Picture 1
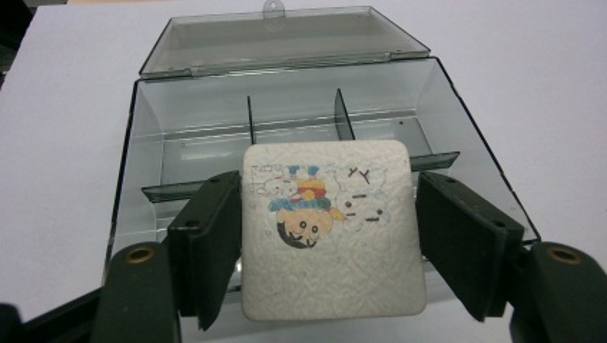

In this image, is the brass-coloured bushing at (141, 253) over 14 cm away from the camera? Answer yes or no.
no

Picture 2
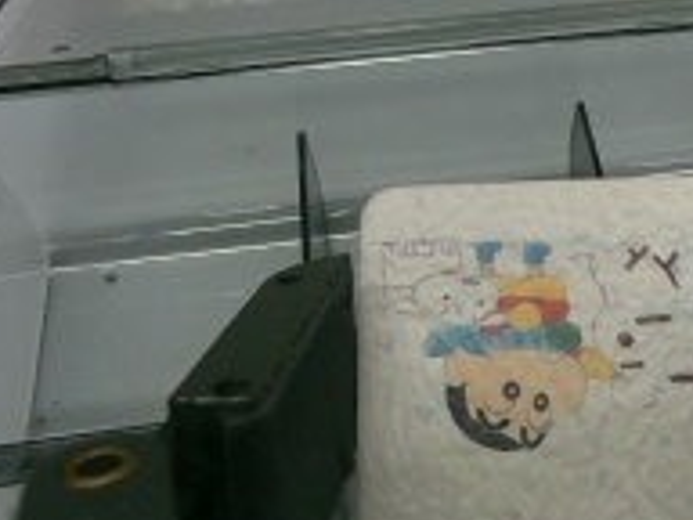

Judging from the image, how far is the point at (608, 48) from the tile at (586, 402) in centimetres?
9.0 cm

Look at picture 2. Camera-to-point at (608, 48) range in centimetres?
14.9 cm

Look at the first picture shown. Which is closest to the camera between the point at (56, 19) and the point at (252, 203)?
the point at (252, 203)

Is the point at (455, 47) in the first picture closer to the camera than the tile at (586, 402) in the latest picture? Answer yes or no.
no

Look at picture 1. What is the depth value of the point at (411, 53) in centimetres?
19.6 cm

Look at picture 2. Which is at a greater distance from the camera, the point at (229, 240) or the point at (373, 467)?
the point at (229, 240)

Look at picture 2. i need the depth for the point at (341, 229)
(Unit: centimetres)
18.1 cm

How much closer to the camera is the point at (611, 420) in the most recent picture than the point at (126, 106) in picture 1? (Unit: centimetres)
13.8 cm

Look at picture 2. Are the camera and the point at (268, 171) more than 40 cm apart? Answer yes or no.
no

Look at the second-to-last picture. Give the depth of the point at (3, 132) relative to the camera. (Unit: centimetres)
20.5 cm

